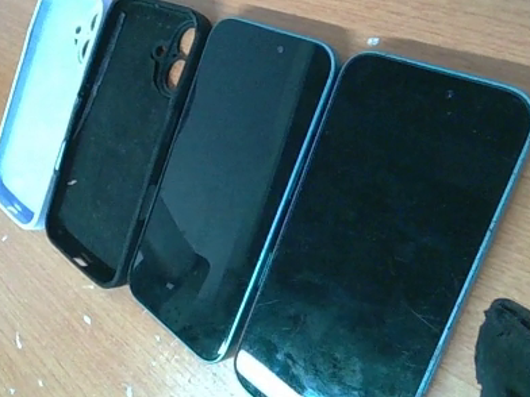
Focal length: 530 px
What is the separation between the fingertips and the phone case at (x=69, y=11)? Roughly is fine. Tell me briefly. 285 millimeters away.
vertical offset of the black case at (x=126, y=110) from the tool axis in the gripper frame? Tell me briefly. Shift 47 millimeters down.
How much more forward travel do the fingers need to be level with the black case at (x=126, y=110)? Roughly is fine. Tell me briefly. 192 millimeters.
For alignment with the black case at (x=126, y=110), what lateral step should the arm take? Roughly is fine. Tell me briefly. Looks like 51 millimeters to the left.
